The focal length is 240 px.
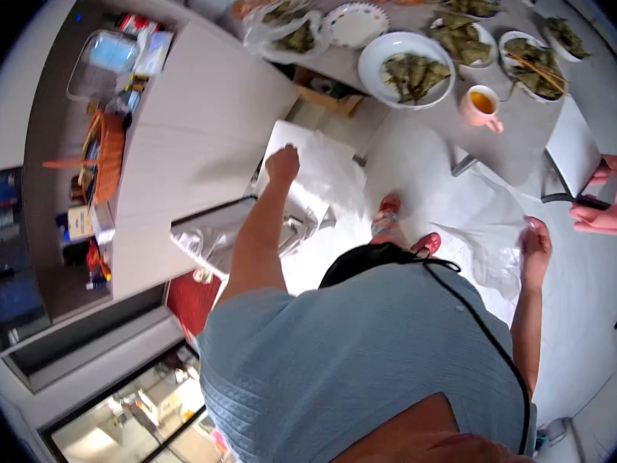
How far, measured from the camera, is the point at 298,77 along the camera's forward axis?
41.96 inches

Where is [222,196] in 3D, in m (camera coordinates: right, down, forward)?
(-0.463, -0.186, 1.211)

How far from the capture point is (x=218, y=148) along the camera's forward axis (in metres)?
1.08

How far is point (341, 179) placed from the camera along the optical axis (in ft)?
2.25

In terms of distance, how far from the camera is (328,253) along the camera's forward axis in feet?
4.35

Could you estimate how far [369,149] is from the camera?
125.5 centimetres

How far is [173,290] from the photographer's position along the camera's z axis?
2382mm

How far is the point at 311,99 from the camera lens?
46.14 inches

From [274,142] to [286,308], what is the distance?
2.872 ft

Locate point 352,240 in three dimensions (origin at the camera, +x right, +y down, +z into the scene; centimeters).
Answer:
(24.5, 5.2, 132.4)

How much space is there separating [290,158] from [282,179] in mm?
83

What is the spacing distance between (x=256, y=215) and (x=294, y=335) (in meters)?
0.30

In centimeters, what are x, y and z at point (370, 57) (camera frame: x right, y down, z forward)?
(16.4, -48.5, 51.4)

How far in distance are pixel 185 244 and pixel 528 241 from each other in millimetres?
834

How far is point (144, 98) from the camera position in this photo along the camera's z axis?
0.56 meters

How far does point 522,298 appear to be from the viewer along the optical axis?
29.2cm
